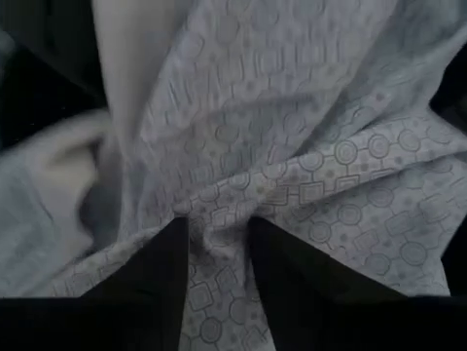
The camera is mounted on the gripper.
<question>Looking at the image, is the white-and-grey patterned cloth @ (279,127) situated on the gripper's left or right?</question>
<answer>Right.</answer>
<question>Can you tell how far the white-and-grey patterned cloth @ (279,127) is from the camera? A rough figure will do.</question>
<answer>About 0.09 metres.</answer>
